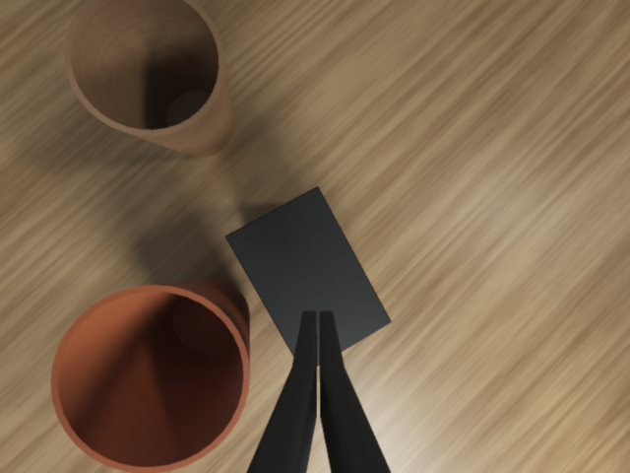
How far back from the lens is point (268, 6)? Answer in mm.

Estimated at 217mm.

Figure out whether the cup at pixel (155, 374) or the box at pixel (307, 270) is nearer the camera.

The box.

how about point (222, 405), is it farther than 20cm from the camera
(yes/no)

No.

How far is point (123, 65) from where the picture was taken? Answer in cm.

Roughly 16.1cm.

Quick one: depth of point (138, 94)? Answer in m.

Point (138, 94) sits about 0.177m away.

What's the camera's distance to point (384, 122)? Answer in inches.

Looks like 9.0in.

